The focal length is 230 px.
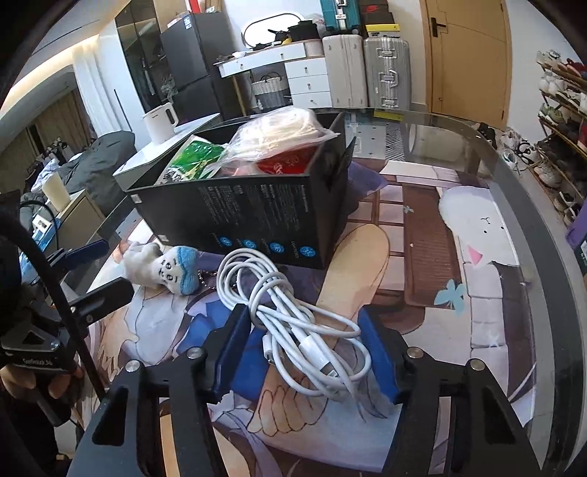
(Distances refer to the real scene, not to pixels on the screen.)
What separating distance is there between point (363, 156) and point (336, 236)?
0.154 metres

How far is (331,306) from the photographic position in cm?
13.7

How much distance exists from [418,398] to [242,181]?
0.122 metres

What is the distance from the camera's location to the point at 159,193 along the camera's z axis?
0.457 ft

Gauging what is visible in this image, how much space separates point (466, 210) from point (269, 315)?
0.198 meters

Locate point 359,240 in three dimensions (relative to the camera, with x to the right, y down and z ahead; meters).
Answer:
(0.042, -0.011, 0.169)

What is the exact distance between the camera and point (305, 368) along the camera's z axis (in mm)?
91

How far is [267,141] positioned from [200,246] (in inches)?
4.28

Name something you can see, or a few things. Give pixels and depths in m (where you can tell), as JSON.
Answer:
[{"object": "glass table", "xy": [459, 132]}, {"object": "printed mat", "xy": [422, 286], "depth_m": 0.135}, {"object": "black box", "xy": [257, 217], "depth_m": 0.130}]

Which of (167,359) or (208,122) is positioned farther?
(208,122)

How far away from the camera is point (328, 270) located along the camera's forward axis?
0.155 meters

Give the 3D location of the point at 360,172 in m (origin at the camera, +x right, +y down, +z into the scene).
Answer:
(0.061, -0.090, 0.232)

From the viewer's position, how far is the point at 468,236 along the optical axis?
0.503 feet

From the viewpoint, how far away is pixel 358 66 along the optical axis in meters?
1.217

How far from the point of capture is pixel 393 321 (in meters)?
0.123

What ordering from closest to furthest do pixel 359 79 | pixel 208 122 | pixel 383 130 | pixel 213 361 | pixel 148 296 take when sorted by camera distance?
pixel 213 361 < pixel 148 296 < pixel 383 130 < pixel 208 122 < pixel 359 79

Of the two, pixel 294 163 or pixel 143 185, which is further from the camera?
pixel 143 185

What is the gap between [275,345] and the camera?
106 millimetres
